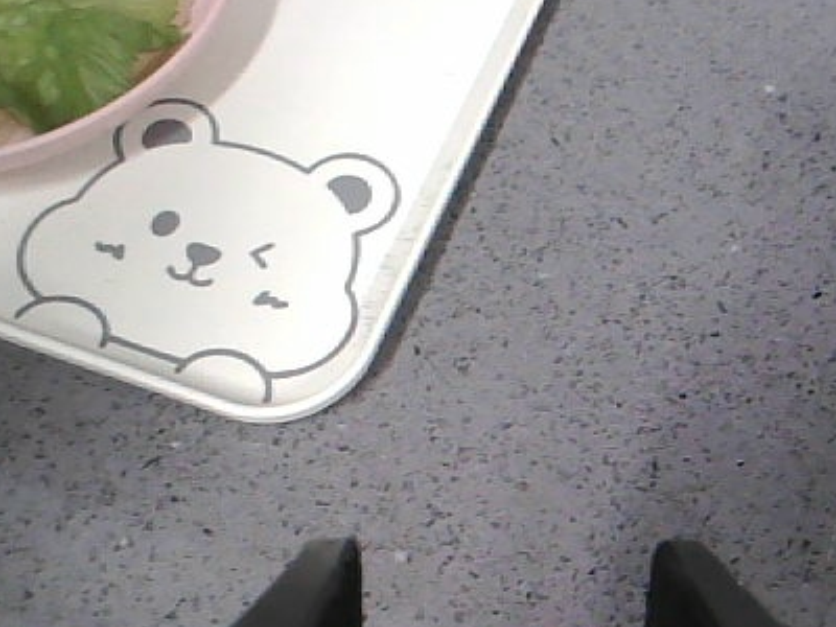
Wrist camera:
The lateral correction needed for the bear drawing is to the left.
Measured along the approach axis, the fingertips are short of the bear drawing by 23.5 cm.
